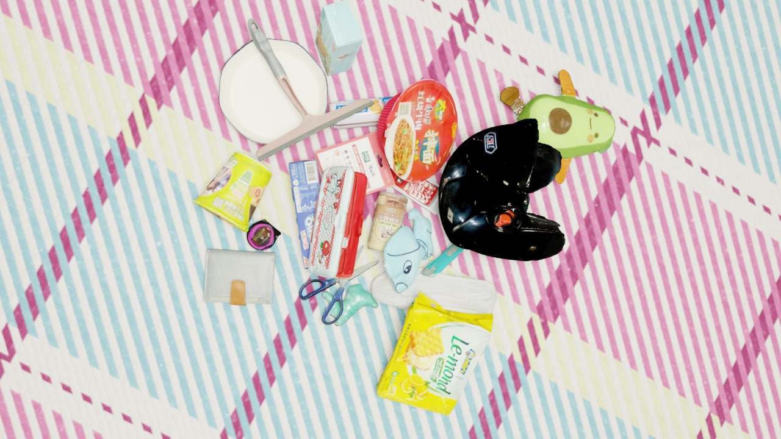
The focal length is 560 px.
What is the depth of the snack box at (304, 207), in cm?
107.5
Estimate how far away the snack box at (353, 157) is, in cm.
109.1
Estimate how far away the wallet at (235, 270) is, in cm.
107.2
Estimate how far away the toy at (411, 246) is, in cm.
106.6
